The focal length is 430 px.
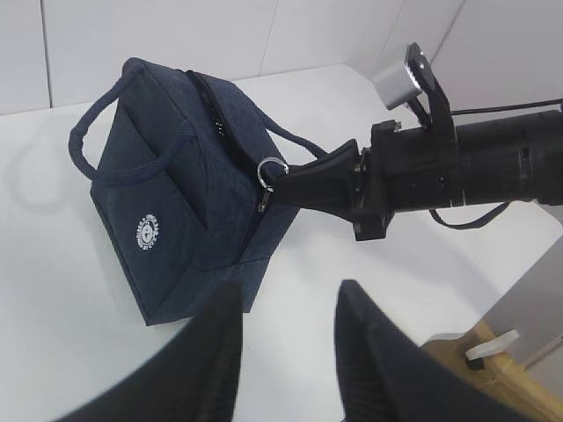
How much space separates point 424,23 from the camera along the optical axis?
111.9 cm

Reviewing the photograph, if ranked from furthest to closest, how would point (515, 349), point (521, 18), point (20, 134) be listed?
1. point (515, 349)
2. point (521, 18)
3. point (20, 134)

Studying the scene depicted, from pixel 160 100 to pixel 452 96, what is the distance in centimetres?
108.1

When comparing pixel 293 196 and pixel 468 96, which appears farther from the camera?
pixel 468 96

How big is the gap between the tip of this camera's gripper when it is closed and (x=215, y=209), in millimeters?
237

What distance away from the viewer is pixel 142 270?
42.7 centimetres

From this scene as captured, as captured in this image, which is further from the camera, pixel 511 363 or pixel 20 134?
pixel 511 363

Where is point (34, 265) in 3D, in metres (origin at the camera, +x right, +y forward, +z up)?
(-0.253, 0.448, -0.071)

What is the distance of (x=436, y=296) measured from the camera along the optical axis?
58.2cm

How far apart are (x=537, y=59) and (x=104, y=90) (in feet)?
3.259

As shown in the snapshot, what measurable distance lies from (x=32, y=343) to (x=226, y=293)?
0.371 m

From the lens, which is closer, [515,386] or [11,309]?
[11,309]

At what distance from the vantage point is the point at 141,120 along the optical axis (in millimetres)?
385

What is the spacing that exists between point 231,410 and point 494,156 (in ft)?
0.920

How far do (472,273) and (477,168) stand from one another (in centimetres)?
36.9

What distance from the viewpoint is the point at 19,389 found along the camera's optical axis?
1.195 feet

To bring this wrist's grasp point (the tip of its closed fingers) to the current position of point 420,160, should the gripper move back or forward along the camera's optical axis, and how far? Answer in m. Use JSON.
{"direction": "forward", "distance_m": 0.210}

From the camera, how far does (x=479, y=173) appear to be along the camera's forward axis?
318mm

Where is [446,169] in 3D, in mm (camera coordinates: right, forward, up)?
(123, 324, 21)

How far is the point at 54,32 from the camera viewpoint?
0.559 m

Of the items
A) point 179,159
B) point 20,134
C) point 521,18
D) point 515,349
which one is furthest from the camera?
point 515,349

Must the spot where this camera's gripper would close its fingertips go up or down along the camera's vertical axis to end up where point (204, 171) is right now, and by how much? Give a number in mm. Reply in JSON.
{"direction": "up", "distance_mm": 52}

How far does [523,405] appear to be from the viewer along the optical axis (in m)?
1.374

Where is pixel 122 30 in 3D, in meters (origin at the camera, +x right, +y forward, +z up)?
(-0.225, 0.617, 0.236)

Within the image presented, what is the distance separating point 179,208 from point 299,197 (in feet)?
0.338

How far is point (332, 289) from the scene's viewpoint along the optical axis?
1.766ft

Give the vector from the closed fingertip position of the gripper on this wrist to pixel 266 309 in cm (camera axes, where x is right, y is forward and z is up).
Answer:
(-1.9, 36.9, -9.6)
